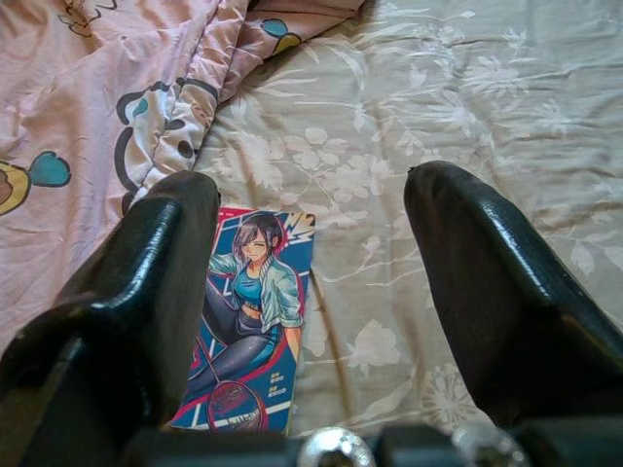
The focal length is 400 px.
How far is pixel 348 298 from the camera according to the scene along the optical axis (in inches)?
14.17

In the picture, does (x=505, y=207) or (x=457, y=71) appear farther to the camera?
(x=457, y=71)

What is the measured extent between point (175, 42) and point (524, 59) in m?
0.490

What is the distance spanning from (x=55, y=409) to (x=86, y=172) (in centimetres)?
40.0

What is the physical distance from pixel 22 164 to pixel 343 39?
1.489ft

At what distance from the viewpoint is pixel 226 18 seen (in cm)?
50.5

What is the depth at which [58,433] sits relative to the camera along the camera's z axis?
0.170 ft

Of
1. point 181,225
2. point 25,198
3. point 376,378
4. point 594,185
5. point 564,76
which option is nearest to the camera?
point 181,225

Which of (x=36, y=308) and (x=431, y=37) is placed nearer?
(x=36, y=308)

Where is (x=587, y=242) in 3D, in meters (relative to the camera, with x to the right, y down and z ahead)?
(0.287, 0.015, 0.395)

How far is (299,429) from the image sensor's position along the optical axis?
0.300 metres

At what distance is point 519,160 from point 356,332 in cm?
29.5

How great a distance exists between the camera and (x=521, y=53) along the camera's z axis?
0.573 meters

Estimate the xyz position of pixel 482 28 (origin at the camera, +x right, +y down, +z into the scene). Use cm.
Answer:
(27.5, -31.4, 60.6)

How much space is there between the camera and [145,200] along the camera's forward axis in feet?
0.236

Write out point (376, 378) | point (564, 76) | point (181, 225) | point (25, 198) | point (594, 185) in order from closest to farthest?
point (181, 225) → point (376, 378) → point (25, 198) → point (594, 185) → point (564, 76)

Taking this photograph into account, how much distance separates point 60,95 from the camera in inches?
16.66

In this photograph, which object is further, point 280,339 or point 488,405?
point 280,339

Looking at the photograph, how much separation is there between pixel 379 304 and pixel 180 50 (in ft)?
1.287

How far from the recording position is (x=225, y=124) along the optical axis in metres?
0.486

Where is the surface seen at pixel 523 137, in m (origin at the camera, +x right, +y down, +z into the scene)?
(0.268, -0.113, 0.479)

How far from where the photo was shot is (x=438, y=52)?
57.6cm

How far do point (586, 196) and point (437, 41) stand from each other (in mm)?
319
